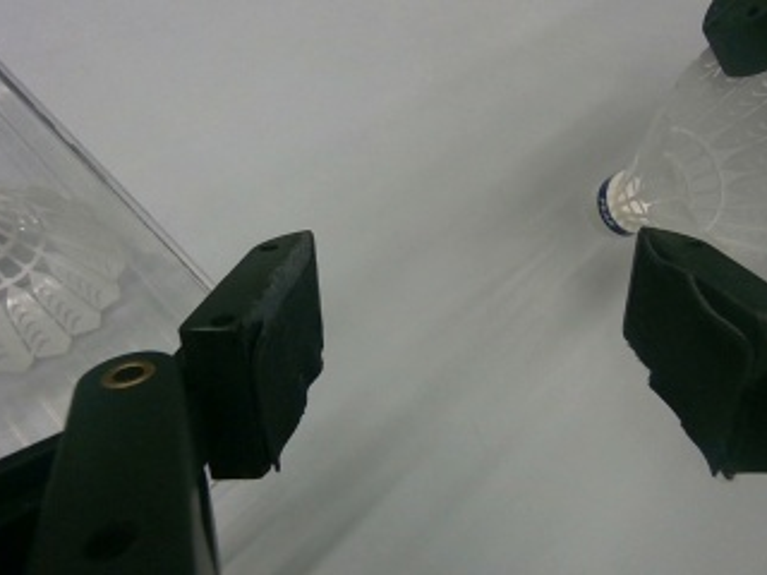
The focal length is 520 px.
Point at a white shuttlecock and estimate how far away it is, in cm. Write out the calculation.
Position in the image: (27, 259)
Edges: (27, 190), (27, 367)
Apparent span = 367 - 190 = 177 px
Physical span: about 6.3 cm
Depth = focal length * physical span / apparent span = 520 * 6.3 / 177 = 18.5 cm
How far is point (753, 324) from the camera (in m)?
0.07
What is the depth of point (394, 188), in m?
0.25
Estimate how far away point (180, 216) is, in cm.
21.9
